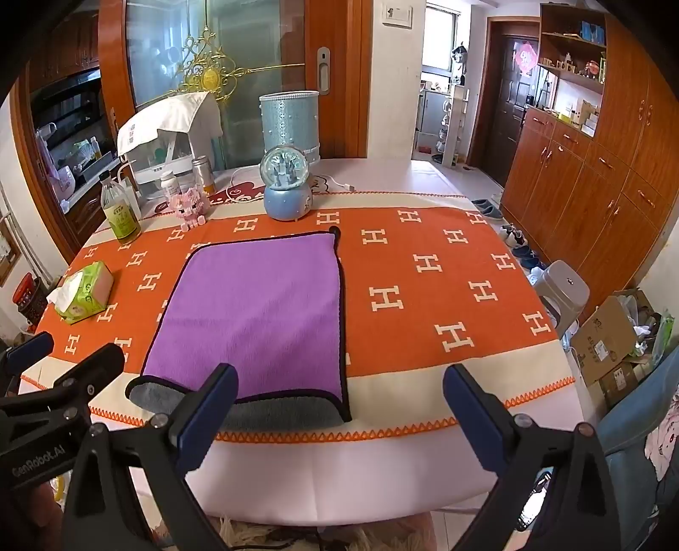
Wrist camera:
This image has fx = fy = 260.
Prompt: Depth ordering question: point (190, 255) in front of the stool seen at (560, 293) relative to the camera? Return JSON.
Response: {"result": true}

Prompt: At what distance from the camera does point (349, 403) appear? Answer in cm. No need to be exact. Return JSON.
Response: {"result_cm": 28}

Prompt: Point (301, 337) — depth? Answer in cm. No need to be exact. Return JSON.
Response: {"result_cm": 33}

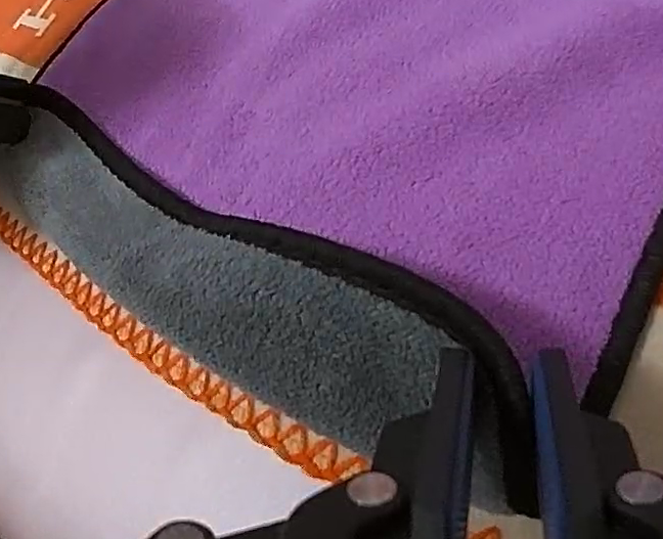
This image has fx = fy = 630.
Prompt: Depth ordering question: point (274, 42) in front of point (534, 267) relative to the camera? Return JSON.
Response: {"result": false}

Prompt: At what distance from the camera does point (276, 212) appear? Answer in cm. No need to be exact. Return JSON.
Response: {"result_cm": 19}

Prompt: Point (298, 443) — depth? Answer in cm. No need to be exact. Return JSON.
Response: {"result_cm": 17}

